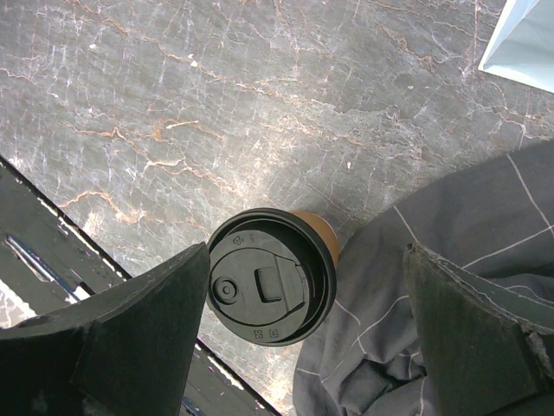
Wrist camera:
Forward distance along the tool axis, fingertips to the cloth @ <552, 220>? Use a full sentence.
For the fingertips to be even with the cloth @ <552, 220>, the arm must advance 7.8 centimeters.
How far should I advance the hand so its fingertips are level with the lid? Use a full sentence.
Counting only the direction the gripper points, the lid is ahead of the jaw tips by 3.2 centimeters.
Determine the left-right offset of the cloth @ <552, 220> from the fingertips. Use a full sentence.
Measured sideways from the fingers, the position of the cloth @ <552, 220> is 17.3 centimeters right.
